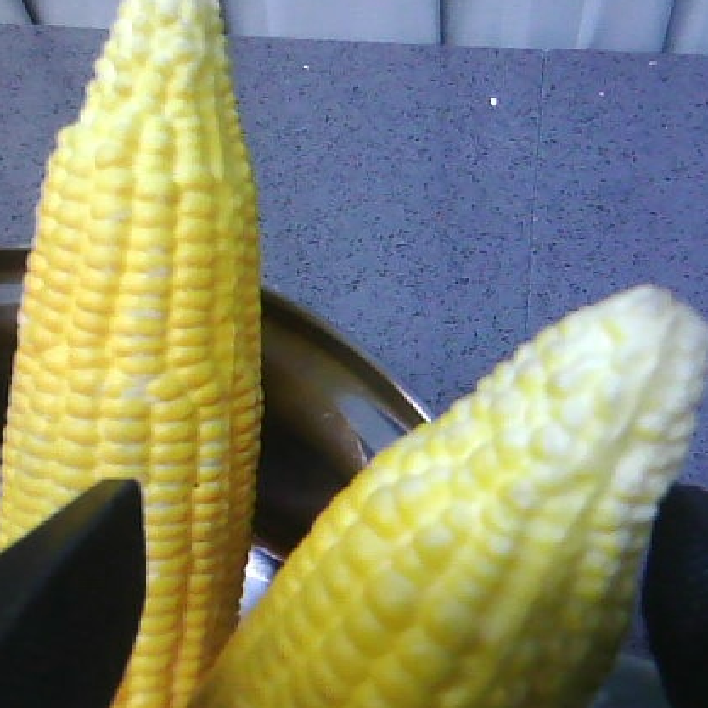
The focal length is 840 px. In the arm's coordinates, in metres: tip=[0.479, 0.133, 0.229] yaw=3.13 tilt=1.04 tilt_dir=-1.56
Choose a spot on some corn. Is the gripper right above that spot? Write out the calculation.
Corn: at (138, 352)
Going straight down, the gripper lands at: (405, 543)
Offset right in the image ~ -0.046 m
Offset up in the image ~ 0.037 m
Image right, in the arm's axes = (cos(yaw), sin(yaw)) = (cos(3.13), sin(3.13)) = (-1.000, 0.012)
Image up, in the arm's axes = (-sin(yaw), cos(yaw)) = (-0.012, -1.000)
Move = offset right * image right + offset up * image up = -0.046 * (-1.000, 0.012) + 0.037 * (-0.012, -1.000) = (0.046, -0.038) m
Target = tip + move = (0.479, 0.133) + (0.046, -0.038) = (0.525, 0.095) m
Length of the move = sqrt(0.046**2 + (-0.038)**2) = 0.060 m
Lined up (within 0.02 m)? 0.060 >= 0.02, so no
